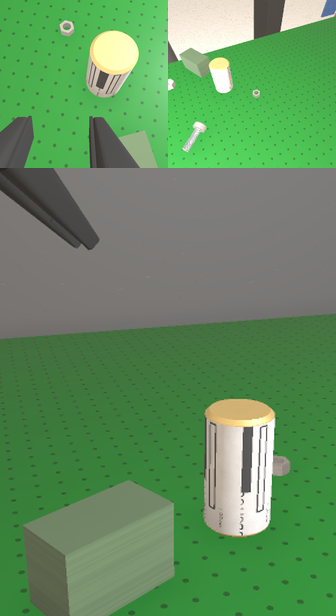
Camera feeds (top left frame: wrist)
Measure the can at <110, 62> to point <165, 127>, straight line.
The can at <110, 62> and point <165, 127> sit about 18 cm from each other.
Please compare point <87, 147> and the can at <110, 62> and say which is nearer to the camera.
The nearer to the camera, of point <87, 147> and the can at <110, 62>, is the can at <110, 62>.
From where this photo was taken, how far away is point <165, 127>?
Point <165, 127> has a depth from the camera of 38 cm.
Kindly provide the distance between point <153, 84> and point <74, 100>.
The vector from point <153, 84> to point <74, 100> has a length of 15 cm.
distance point <69, 42> and point <81, 15>
Going straight from point <69, 42> to point <81, 15> covers 7 cm.
Range to point <55, 14>?
The distance from the camera to point <55, 14> is 45 cm.
Checking: how far is point <74, 100> from my camera right now?
Relative to the camera, point <74, 100> sits at a depth of 39 cm.
